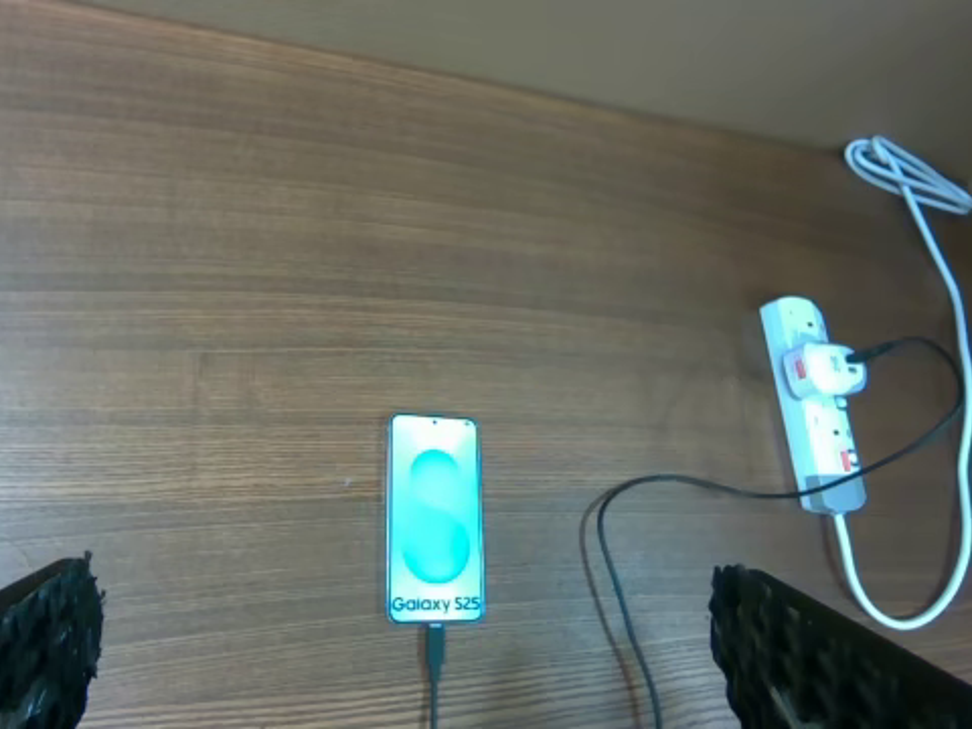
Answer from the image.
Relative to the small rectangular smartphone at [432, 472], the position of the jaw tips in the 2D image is lower.
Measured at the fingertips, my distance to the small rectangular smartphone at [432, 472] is 39 cm.
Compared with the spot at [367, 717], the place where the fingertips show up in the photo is higher.
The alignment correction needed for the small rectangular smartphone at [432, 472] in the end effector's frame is 1 cm right and 21 cm down.
